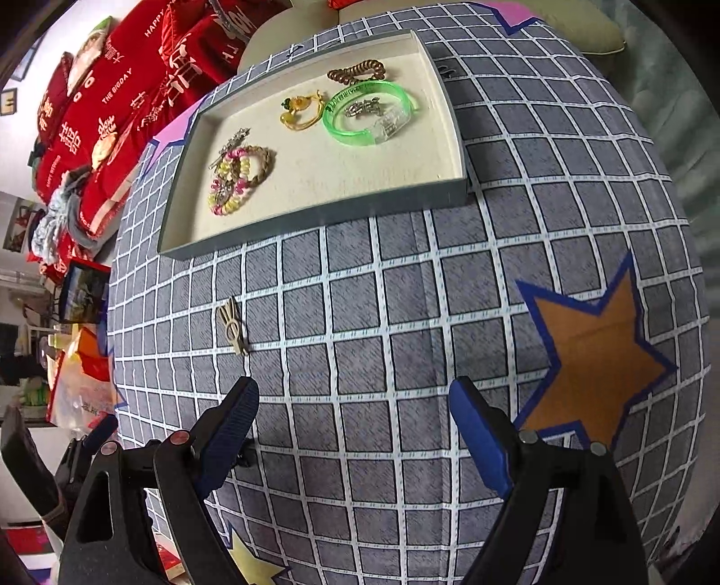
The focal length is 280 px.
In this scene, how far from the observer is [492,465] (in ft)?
0.22

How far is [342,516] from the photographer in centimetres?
17.2

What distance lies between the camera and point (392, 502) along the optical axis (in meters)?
0.16

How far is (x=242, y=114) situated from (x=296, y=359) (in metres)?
0.31

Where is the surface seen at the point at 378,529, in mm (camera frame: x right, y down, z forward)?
(20, 169, 161)

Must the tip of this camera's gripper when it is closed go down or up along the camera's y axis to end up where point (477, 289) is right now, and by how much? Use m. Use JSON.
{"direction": "up", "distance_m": 0.048}

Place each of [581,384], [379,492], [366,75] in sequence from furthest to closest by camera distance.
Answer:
1. [366,75]
2. [379,492]
3. [581,384]

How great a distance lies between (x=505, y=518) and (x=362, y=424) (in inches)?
5.51

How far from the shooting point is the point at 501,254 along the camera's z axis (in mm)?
157

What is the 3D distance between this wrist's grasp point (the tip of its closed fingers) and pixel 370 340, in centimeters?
5.5

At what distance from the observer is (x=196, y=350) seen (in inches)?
9.49

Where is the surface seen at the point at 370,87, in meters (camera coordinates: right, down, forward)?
(0.016, -0.204, 0.197)

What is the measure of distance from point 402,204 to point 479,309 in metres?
0.08

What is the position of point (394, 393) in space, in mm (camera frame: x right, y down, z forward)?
(27, 55, 171)

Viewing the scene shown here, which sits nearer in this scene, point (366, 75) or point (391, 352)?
point (391, 352)

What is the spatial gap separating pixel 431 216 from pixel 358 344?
3.94 inches

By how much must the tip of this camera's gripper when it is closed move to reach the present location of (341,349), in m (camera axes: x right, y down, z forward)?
(-0.009, -0.008, 0.059)

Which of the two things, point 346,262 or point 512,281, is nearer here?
point 512,281

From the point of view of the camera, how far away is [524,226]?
0.502 feet

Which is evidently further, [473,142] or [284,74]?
[284,74]

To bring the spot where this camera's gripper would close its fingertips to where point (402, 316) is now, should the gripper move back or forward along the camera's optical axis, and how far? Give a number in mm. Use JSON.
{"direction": "forward", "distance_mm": 45}

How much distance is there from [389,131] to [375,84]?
0.06 meters

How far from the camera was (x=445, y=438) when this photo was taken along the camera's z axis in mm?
156

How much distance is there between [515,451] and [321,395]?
144 mm

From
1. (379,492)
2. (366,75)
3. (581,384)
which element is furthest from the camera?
(366,75)

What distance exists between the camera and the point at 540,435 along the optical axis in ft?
0.44

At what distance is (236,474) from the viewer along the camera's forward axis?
0.691 ft
